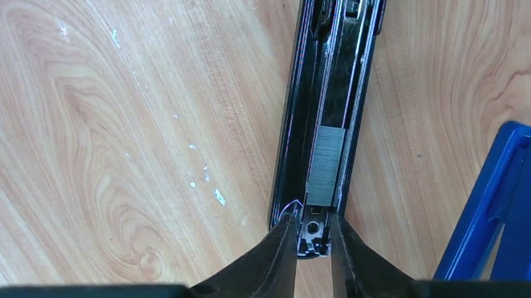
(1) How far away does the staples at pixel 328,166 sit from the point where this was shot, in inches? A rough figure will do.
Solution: 6 inches.
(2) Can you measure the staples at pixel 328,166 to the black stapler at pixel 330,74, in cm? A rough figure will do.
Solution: 4 centimeters.
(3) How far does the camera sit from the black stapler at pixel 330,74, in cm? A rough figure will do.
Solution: 14 centimeters.
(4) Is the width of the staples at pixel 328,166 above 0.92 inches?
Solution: No.
